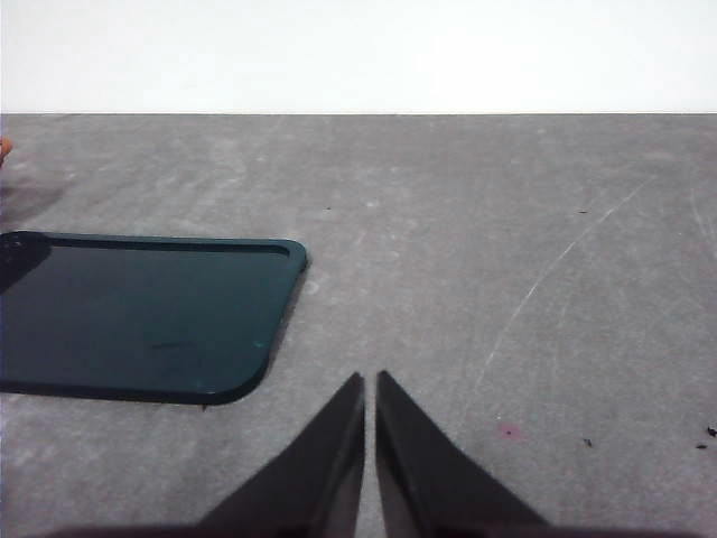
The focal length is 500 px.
Estimate the camera's range to the surface at 315,492. I need it in centimetres. 7.4
Now determine: the surface at 666,26 or the surface at 121,246, which is farther from the camera? surface at 666,26
The surface at 139,521 closer than 40 cm to the lens? Answer yes or no. Yes
Compute the depth of the surface at 564,19 in camera coordinates. I need it in centimetres. 61.8
